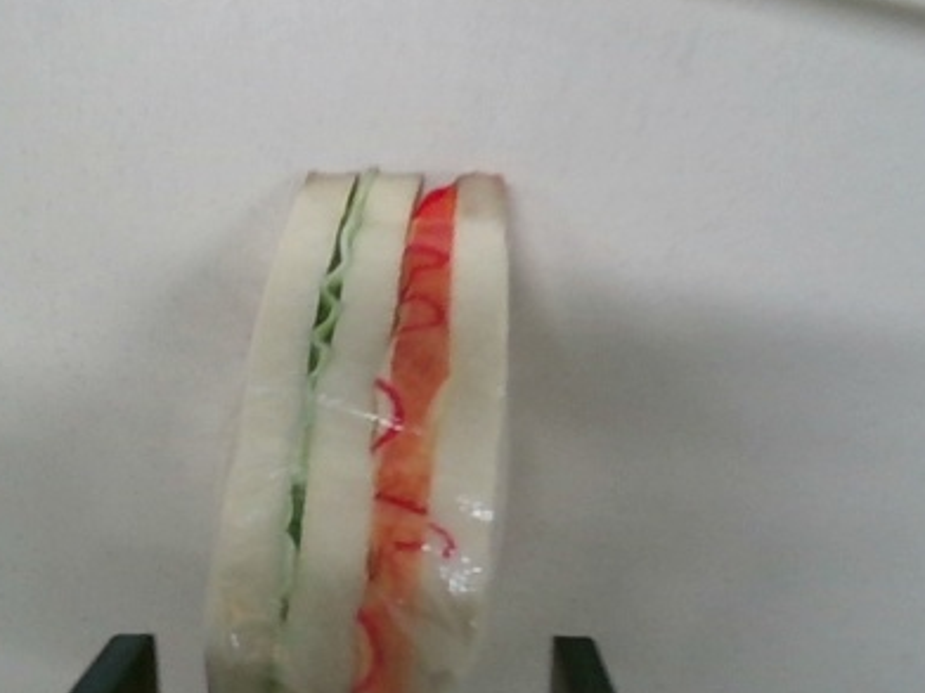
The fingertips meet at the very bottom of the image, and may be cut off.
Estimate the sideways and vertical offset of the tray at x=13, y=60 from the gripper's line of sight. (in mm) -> 82mm to the left, 115mm up.
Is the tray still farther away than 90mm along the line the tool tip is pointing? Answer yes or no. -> No.
